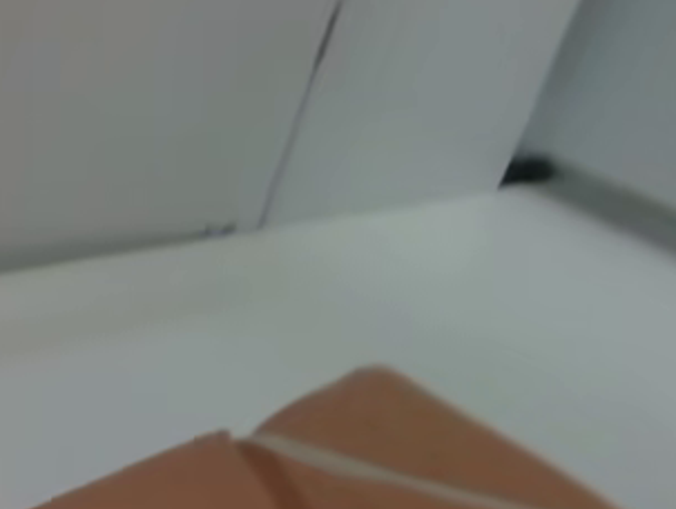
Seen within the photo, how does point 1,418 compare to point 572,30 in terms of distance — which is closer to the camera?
point 1,418

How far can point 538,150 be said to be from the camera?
1343 millimetres

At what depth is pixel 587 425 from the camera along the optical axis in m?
0.881

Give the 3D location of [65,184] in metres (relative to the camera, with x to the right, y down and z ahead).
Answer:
(-0.170, -0.045, 0.845)

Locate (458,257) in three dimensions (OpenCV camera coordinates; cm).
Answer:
(9.6, 0.3, 111.1)

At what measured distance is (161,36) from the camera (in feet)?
2.788

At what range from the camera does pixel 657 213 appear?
4.496 ft

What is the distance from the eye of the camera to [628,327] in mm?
1076

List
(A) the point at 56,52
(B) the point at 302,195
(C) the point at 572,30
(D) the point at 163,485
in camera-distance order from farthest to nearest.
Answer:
1. (C) the point at 572,30
2. (B) the point at 302,195
3. (A) the point at 56,52
4. (D) the point at 163,485

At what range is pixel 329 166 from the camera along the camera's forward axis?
1.070 metres

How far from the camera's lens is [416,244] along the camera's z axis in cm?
111.1

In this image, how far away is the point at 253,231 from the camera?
1028 millimetres

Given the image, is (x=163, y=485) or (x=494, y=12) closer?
(x=163, y=485)

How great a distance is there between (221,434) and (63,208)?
252 mm

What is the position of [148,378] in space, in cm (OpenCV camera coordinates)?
(-10.6, 6.9, 75.6)

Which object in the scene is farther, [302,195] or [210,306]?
[302,195]

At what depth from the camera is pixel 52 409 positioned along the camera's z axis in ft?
2.268

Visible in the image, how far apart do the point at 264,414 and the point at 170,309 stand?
12.6 centimetres

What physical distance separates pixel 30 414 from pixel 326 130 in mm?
429

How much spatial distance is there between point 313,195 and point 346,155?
41mm

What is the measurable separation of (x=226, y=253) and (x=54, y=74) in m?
0.224

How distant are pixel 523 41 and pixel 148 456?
2.159 ft

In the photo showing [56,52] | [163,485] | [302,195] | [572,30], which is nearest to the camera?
[163,485]
